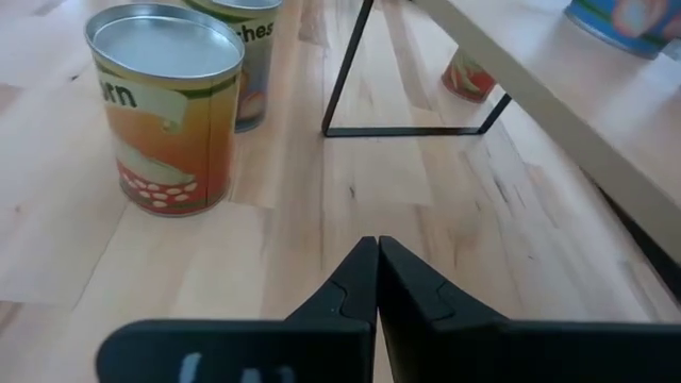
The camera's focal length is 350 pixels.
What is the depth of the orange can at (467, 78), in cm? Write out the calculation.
Actual size ≈ 6.0 cm
Endpoints: (448, 65), (489, 93)
Apparent size = √((489 - 448)² + (93 - 65)²) = 50 px
Distance from the camera = focal length × actual size / apparent size = 350 × 6.0 / 50 = 42.0 cm
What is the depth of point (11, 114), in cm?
22.3
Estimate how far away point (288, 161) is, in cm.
26.7
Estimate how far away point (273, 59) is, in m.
0.363
